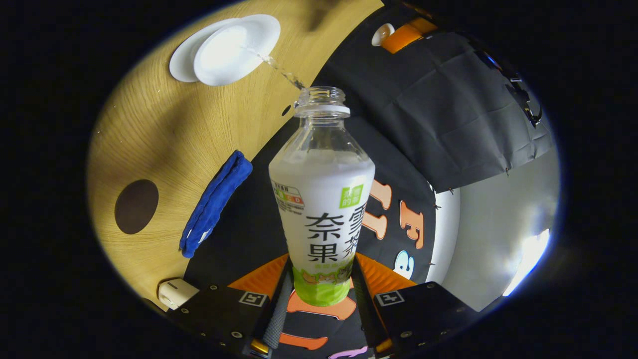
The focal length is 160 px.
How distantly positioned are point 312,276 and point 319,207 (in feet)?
0.236

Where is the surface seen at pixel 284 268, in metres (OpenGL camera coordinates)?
(-0.028, -0.075, -0.107)

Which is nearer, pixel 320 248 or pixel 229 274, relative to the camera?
pixel 320 248

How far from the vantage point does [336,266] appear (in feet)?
0.322

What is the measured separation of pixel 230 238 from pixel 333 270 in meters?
0.336

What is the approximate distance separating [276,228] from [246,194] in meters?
0.125

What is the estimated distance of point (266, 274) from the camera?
0.094 metres

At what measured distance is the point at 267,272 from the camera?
9.8 centimetres

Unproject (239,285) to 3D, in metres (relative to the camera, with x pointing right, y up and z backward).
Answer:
(-0.053, -0.076, -0.074)

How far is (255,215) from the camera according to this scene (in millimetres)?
372

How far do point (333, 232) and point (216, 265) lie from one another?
1.285ft

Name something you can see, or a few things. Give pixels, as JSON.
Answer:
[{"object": "coaster", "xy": [136, 206]}, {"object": "water bottle", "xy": [321, 199]}, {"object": "teacup", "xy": [231, 47]}, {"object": "lid", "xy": [383, 34]}]

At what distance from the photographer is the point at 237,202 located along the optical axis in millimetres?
366

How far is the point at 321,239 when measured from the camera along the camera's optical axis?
8.6 cm

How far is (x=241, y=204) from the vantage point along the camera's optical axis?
0.368 metres

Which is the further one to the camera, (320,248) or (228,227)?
(228,227)

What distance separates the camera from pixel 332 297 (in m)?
0.111
